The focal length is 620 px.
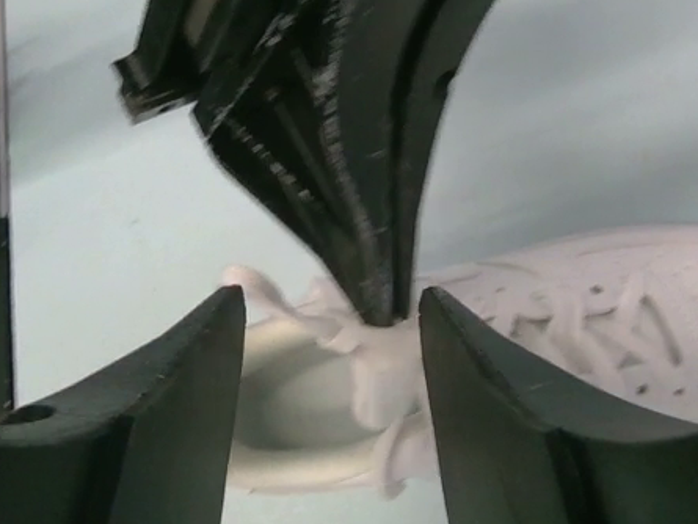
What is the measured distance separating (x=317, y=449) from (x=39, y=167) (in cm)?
31.4

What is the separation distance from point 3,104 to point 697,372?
48.1 centimetres

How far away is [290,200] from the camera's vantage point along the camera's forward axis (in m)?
0.19

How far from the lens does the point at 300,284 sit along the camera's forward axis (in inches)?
13.73

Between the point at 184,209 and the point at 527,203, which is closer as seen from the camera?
the point at 527,203

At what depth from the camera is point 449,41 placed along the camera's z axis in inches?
5.33

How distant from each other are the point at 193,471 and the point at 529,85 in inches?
12.31

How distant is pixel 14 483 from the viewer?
49 millimetres

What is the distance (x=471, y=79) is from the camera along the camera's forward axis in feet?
1.18

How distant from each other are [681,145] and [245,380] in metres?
0.25

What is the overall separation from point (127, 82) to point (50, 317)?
27.7cm

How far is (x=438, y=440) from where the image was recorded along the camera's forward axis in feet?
0.42

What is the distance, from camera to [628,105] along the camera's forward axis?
0.33 metres

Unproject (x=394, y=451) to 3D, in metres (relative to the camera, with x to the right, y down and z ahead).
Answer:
(0.015, 0.063, 0.210)

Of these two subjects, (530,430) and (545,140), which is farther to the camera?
(545,140)

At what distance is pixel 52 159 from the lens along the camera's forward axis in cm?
42.7

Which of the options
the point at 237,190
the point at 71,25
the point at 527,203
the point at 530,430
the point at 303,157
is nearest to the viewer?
the point at 530,430

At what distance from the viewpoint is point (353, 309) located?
19.5 centimetres

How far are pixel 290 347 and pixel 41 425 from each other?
19.4 cm

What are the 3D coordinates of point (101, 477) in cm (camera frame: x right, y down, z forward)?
(-2.5, 2.1, 6.2)

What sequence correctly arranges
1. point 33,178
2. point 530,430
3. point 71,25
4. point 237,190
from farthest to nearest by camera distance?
point 71,25
point 33,178
point 237,190
point 530,430

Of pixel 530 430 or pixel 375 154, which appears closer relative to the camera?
pixel 530 430

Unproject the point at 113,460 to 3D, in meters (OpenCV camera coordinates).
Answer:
(-0.025, 0.021, 0.065)
